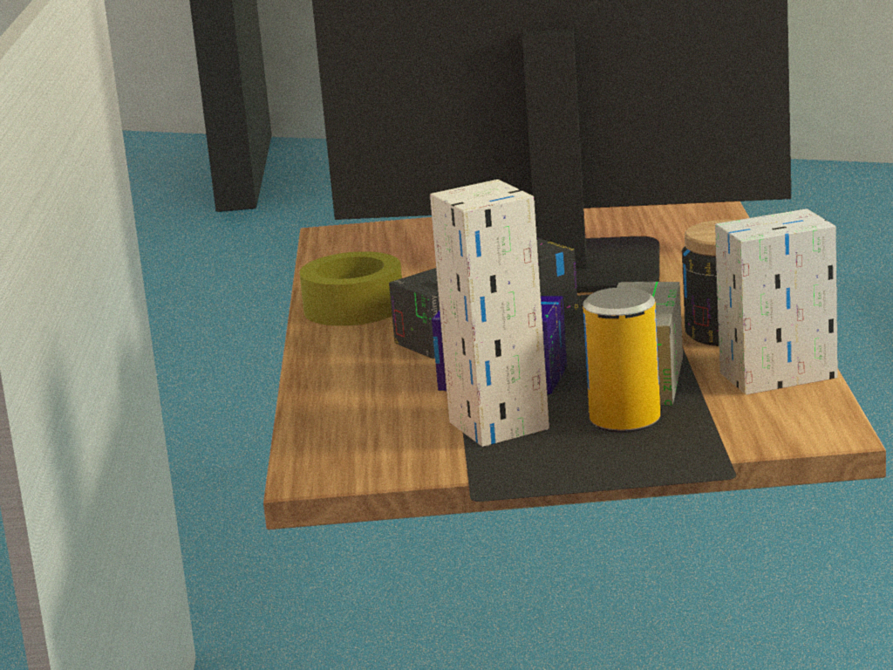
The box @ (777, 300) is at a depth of six feet.
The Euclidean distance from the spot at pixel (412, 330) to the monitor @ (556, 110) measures one foot.
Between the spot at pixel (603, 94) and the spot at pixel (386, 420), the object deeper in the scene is the spot at pixel (603, 94).
